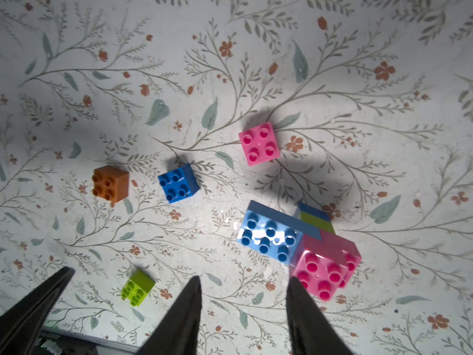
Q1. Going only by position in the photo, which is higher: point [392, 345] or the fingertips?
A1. the fingertips

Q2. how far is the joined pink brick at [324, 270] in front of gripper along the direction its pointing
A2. 4 centimeters

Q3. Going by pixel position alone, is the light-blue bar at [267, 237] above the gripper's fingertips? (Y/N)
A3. Y

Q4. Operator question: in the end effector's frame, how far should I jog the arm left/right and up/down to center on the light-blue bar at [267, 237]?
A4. 2 centimeters right; 3 centimeters down

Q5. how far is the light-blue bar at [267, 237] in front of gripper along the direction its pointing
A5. 6 centimeters

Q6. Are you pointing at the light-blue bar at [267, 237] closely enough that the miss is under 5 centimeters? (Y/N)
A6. Y

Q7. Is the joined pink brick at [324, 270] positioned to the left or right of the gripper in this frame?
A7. right

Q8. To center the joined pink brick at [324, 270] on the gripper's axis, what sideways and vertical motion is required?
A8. 5 centimeters right; 3 centimeters down

